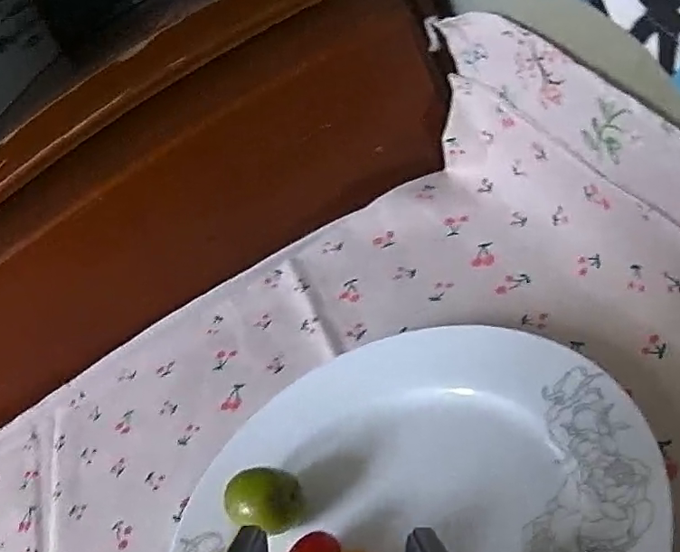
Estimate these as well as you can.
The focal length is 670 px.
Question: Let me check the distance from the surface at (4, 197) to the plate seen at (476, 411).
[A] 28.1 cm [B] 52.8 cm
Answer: A

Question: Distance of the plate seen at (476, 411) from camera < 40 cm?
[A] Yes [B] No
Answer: A

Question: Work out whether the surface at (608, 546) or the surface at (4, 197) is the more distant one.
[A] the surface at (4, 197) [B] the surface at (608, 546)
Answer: A

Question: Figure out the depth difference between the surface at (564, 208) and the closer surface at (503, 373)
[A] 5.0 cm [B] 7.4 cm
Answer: A

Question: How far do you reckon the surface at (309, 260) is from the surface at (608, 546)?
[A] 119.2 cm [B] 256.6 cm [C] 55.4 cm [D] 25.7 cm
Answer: D

